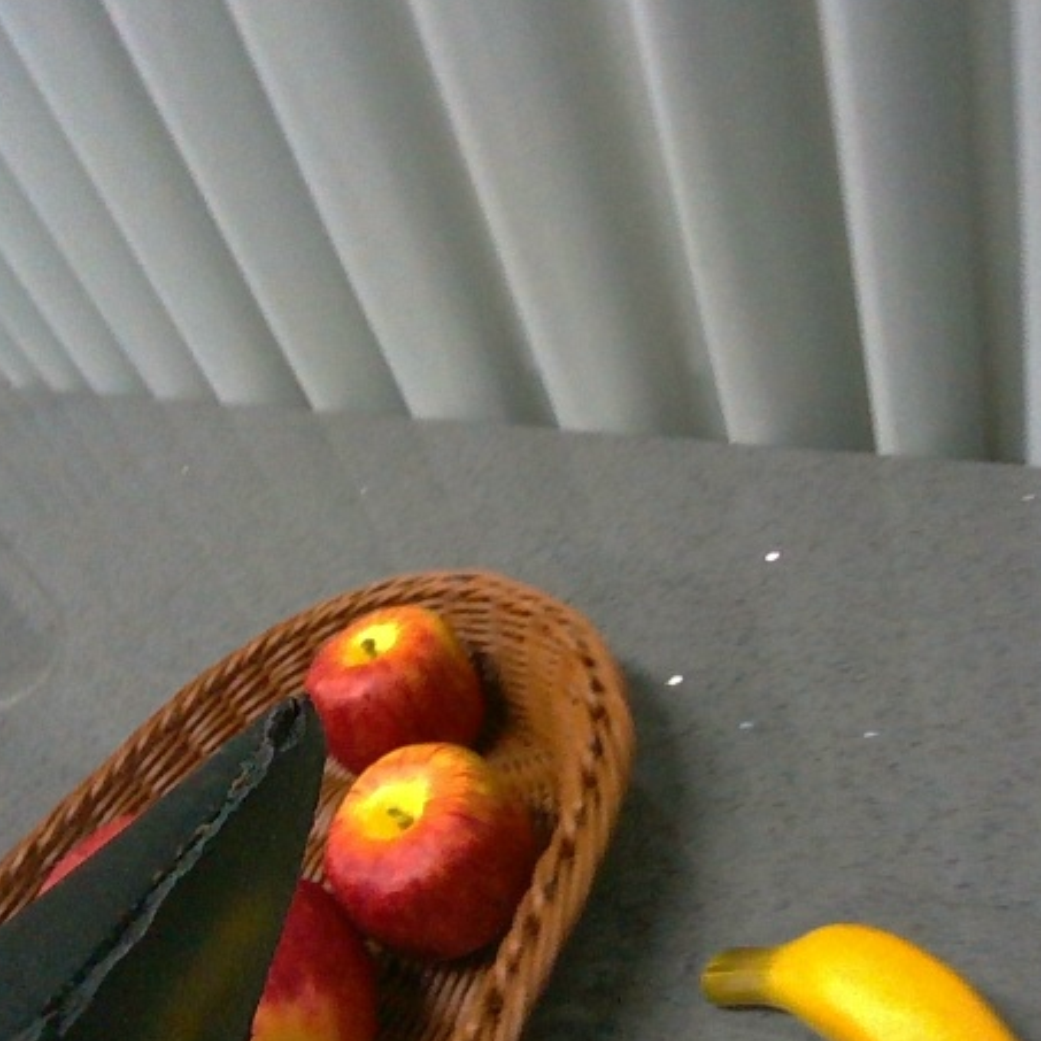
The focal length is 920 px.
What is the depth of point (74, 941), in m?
0.064
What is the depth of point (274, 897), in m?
0.088
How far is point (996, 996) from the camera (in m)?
0.278
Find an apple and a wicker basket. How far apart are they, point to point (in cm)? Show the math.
Apple: pixel (433, 842), depth ≈ 29.5 cm
Wicker basket: pixel (534, 649), depth ≈ 38.3 cm
Difference in the image plane ≈ 5.6 cm
Depth difference = 38.3 - 29.5 = 8.8 cm
Straight-line distance = √(difference in the image plane² + depth difference²) = √(5.6² + 8.8²) = 10.4 cm
